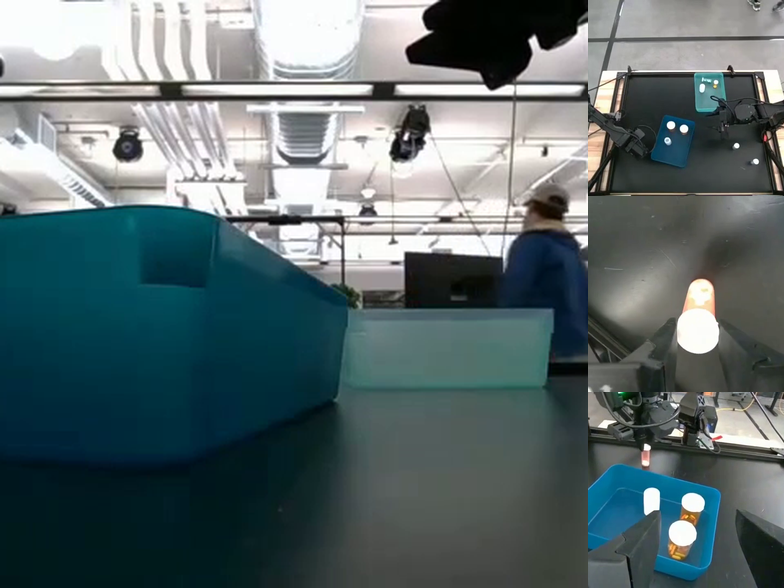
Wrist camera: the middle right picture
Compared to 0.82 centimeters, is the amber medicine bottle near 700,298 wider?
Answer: yes
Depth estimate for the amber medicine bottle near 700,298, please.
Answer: 11.9 centimeters
